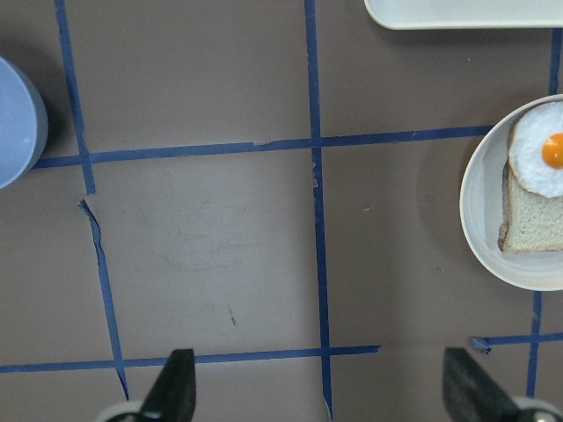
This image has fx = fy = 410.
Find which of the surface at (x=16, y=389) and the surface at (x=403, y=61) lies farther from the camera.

surface at (x=16, y=389)

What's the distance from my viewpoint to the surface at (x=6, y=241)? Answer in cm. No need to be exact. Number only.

44

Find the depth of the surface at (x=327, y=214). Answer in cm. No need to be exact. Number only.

44

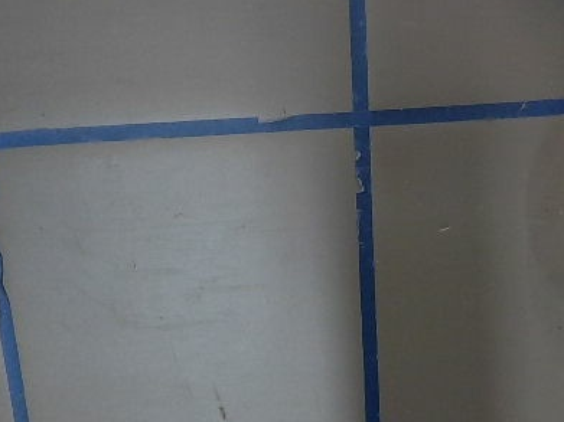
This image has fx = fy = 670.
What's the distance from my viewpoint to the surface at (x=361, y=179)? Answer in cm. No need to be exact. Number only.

43

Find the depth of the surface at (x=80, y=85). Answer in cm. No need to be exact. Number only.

42

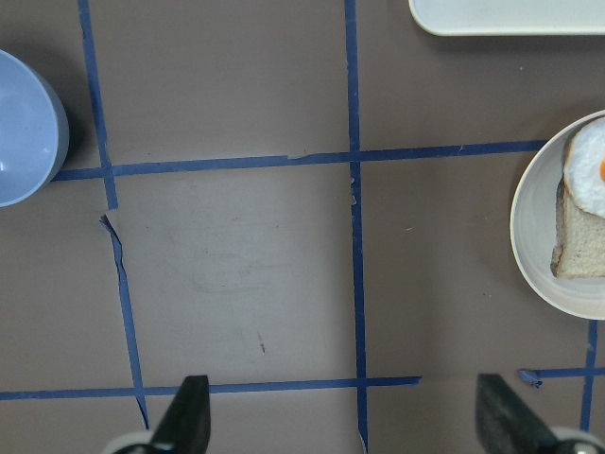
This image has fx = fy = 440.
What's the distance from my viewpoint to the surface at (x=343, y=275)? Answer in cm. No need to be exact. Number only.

45

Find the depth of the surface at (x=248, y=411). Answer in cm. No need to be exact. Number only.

48

